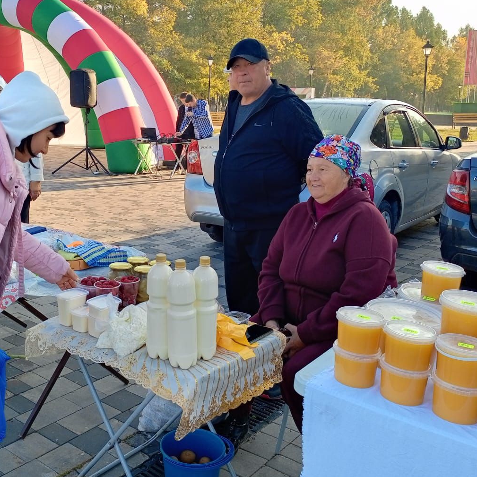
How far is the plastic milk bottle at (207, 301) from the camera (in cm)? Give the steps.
Edges: (204, 255), (210, 358)
Physical size ≈ 39.0 cm
Apparent size = sqrt((210 - 204)^2 + (358 - 255)^2) = 103 px
Focal length ≈ 530 px
Distance = focal length * physical size / apparent size = 530 * 39.0 / 103 = 200.7 cm
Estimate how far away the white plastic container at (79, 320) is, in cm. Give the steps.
Edges: (84, 304), (84, 333)
Physical size ≈ 13.0 cm
Apparent size = 333 - 304 = 29 px
Distance = focal length * physical size / apparent size = 530 * 13.0 / 29 = 237.6 cm
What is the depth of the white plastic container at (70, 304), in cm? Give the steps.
Edges: (71, 288), (71, 326)
Physical size ≈ 17.3 cm
Apparent size = 326 - 288 = 38 px
Distance = focal length * physical size / apparent size = 530 * 17.3 / 38 = 241.3 cm
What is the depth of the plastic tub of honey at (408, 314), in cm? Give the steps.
Edges: (366, 304), (440, 323)
Physical size ≈ 26.7 cm
Apparent size = sqrt((440 - 366)^2 + (323 - 304)^2) = 76 px
Distance = focal length * physical size / apparent size = 530 * 26.7 / 76 = 186.2 cm
